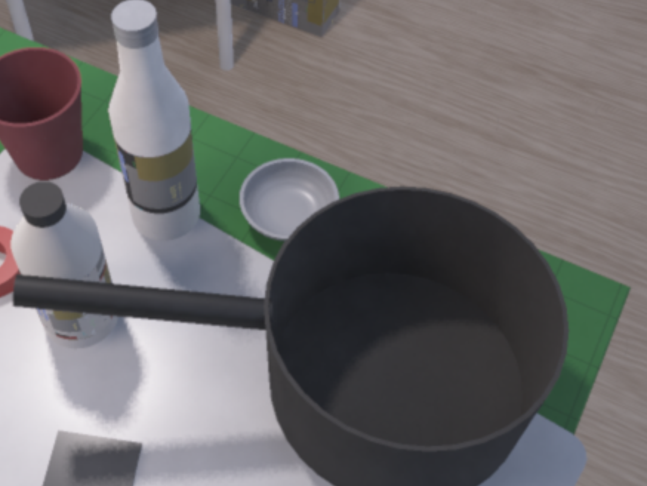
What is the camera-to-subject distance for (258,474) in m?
0.69

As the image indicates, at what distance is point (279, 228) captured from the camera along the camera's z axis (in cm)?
80.7

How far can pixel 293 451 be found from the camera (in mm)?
704

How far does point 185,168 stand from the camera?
2.417ft

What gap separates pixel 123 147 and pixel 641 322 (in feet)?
3.82

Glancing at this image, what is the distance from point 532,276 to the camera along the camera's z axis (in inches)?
27.05

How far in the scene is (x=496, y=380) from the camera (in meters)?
0.74

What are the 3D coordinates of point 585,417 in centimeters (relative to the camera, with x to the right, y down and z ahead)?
(40.4, 27.0, 153.5)

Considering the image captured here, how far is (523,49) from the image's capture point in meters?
1.97

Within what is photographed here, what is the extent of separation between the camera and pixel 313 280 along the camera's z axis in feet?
2.46

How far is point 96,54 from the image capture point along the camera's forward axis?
1921mm

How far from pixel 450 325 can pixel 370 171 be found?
40.87 inches

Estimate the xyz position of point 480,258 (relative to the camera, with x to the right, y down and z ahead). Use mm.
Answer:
(117, 11, 731)

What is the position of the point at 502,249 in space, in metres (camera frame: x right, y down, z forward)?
(0.129, 0.004, 0.705)
